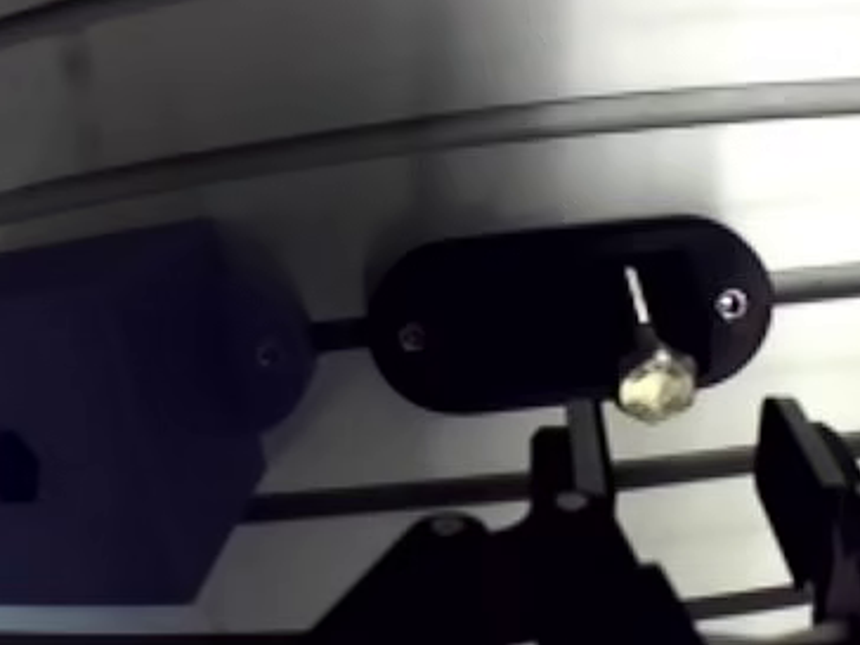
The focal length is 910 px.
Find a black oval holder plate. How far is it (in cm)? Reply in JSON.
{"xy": [499, 327], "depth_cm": 22.5}
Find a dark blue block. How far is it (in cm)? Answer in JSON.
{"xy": [86, 374], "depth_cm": 16.9}
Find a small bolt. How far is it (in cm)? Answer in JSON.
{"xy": [731, 301], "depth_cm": 22.6}
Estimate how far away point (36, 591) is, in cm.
18.6
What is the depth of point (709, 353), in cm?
22.8
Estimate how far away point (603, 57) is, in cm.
21.6
